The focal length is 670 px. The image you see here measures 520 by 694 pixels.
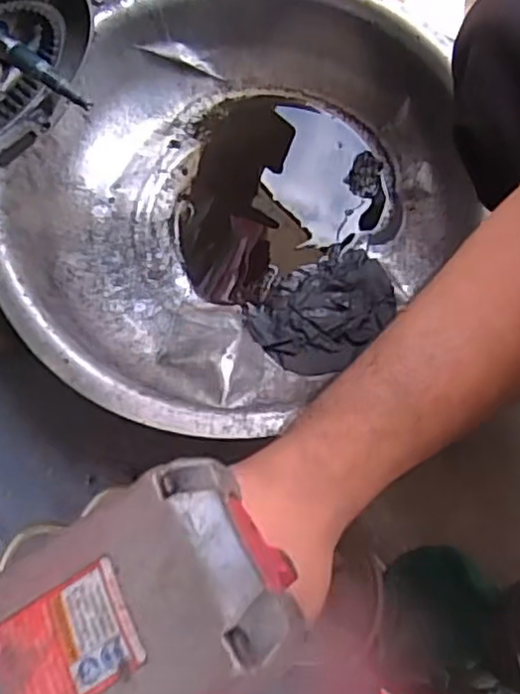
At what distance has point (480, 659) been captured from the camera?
672 millimetres

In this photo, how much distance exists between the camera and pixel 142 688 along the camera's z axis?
19.3 centimetres

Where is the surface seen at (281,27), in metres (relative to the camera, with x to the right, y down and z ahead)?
(0.024, -0.377, 0.741)

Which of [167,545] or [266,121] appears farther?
[266,121]

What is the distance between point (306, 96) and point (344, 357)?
335 mm

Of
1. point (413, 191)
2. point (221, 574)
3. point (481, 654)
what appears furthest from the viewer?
point (413, 191)

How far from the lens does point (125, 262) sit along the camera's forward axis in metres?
0.764

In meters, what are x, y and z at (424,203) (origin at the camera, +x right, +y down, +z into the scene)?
(0.188, -0.165, 0.743)

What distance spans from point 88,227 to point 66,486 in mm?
272

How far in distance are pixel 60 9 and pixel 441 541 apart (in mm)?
618

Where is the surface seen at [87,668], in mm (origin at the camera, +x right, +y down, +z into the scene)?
(-43, 80, 195)

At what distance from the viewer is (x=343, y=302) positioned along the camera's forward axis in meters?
0.736

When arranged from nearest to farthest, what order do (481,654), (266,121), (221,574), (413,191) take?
(221,574) → (481,654) → (413,191) → (266,121)

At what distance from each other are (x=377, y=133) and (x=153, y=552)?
2.238ft

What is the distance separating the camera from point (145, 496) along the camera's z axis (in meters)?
0.209

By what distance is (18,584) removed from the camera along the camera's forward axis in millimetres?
209

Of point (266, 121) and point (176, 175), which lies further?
point (266, 121)

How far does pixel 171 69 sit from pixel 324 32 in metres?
0.189

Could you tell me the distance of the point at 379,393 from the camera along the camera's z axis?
307 millimetres

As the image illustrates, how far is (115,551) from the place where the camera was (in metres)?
0.203

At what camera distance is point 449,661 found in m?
0.672

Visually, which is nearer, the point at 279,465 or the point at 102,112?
the point at 279,465

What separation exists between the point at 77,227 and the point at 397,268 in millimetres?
360
